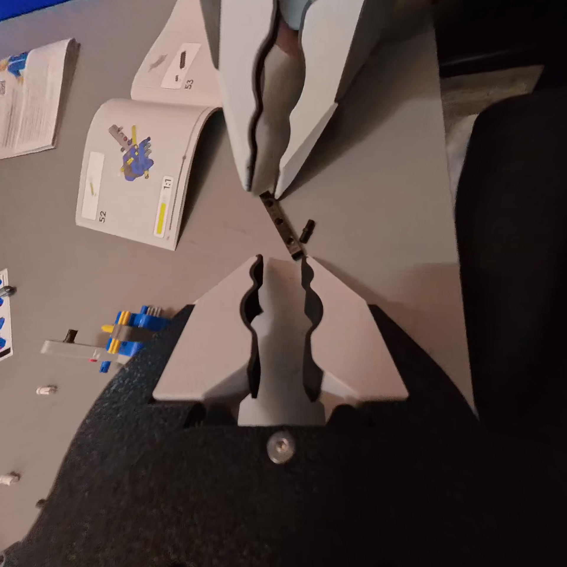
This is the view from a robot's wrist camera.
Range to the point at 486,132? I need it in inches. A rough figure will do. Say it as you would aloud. seven inches
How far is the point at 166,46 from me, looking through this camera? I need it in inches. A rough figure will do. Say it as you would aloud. nine inches
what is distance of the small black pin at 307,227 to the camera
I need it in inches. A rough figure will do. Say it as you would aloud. six inches
